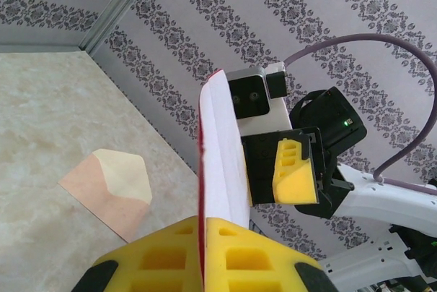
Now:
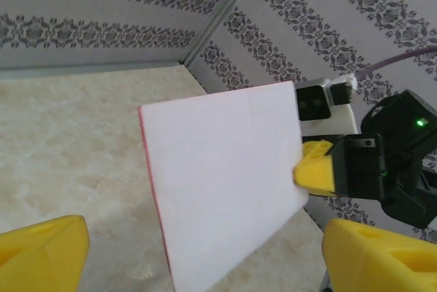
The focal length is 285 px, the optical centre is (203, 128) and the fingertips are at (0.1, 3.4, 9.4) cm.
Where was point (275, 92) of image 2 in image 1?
[217, 86]
